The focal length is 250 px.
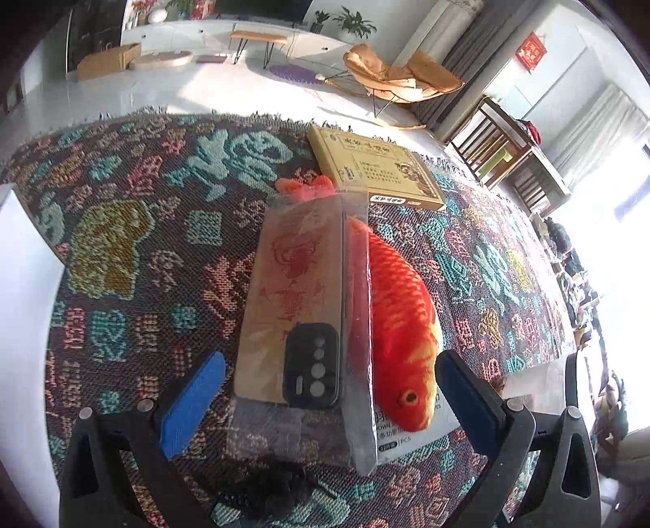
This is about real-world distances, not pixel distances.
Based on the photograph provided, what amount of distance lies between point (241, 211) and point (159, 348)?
136 mm

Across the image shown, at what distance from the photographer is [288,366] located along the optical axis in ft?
0.460

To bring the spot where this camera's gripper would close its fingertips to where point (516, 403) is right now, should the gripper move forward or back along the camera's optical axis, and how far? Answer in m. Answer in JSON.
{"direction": "back", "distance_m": 0.071}

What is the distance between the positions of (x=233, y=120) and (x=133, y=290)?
24.8 centimetres

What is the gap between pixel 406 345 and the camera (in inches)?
6.00

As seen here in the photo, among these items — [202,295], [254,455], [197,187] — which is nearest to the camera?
[254,455]

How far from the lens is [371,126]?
1.492 metres

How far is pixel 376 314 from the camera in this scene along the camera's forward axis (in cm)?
15.6

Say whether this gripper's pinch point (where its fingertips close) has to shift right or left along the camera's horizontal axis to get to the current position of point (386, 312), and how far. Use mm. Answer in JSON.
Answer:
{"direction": "right", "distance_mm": 37}

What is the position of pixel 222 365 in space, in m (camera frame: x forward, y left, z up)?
(0.105, 0.050, -0.040)

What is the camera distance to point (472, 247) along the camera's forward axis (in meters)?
0.339

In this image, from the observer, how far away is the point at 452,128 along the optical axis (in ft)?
5.979

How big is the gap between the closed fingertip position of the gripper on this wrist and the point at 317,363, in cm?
1.6

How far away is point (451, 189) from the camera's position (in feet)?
1.299

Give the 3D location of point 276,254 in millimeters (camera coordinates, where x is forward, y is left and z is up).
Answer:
(184, 39, 19)

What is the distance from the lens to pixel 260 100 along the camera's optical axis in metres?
1.199

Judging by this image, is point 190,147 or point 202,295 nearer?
point 202,295

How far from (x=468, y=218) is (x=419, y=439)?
1.175ft

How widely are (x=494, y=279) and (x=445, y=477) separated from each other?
0.939 ft

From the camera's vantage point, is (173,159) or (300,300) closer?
(300,300)

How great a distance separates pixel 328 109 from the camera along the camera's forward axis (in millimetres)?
1397

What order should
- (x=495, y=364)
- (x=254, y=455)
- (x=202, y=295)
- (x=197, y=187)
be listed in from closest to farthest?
(x=254, y=455), (x=202, y=295), (x=197, y=187), (x=495, y=364)

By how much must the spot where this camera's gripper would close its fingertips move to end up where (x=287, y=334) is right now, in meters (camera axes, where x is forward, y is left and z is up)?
(0.019, 0.025, 0.001)

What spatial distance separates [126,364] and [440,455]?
274 millimetres

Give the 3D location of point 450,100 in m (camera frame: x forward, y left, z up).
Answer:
(1.658, -1.116, 1.645)

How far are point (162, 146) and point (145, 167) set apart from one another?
38 millimetres

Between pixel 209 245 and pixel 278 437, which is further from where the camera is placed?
pixel 209 245
